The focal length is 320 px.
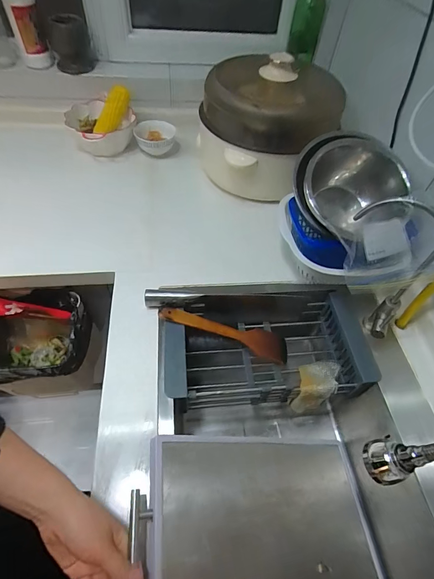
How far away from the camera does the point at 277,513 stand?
1.565 feet

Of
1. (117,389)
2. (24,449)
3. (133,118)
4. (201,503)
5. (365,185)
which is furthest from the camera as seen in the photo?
(133,118)

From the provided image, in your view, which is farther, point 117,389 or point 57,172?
point 57,172

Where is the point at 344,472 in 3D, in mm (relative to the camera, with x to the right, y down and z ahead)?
(244, 352, 608)

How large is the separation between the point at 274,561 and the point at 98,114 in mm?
1022

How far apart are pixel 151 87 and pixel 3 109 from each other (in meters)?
0.409

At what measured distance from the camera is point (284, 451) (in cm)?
54.3

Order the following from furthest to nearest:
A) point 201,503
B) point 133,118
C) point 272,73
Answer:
point 133,118 → point 272,73 → point 201,503

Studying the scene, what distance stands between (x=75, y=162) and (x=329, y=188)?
2.210ft

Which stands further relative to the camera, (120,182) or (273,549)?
(120,182)

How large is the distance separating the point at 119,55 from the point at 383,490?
119.7 centimetres

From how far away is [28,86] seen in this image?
32.90 inches

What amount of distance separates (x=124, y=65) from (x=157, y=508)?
1.080 metres

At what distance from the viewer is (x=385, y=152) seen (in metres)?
0.549

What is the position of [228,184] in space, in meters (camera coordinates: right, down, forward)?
(0.028, -0.260, 0.782)

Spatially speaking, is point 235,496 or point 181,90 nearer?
point 235,496

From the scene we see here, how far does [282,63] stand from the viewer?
2.313 feet

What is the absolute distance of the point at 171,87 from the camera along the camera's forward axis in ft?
2.862

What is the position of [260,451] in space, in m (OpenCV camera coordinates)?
(0.071, 0.265, 0.518)

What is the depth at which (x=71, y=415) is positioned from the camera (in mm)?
1221

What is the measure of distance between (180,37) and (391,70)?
23.33 inches

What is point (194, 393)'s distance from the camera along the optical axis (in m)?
0.524

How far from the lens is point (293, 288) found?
2.178 ft
